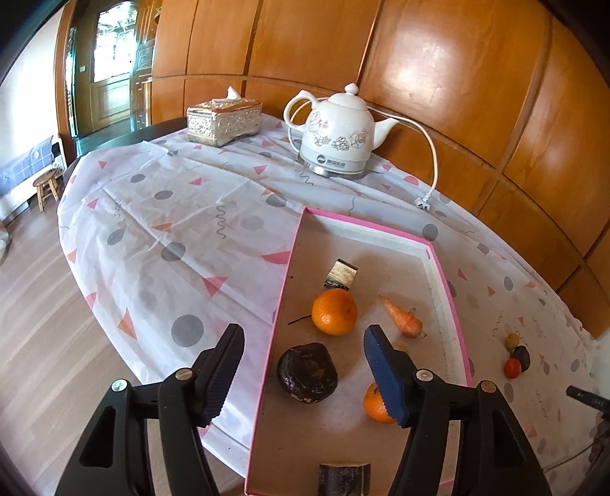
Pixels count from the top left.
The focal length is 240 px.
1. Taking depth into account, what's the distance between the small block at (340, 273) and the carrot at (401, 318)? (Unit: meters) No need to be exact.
0.08
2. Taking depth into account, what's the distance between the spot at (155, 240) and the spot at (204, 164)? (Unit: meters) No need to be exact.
0.21
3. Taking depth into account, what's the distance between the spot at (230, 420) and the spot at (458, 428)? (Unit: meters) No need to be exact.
0.21
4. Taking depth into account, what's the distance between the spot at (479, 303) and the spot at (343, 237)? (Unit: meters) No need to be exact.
0.24
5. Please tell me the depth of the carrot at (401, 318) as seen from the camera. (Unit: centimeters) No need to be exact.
21
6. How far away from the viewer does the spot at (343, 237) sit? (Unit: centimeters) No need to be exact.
30
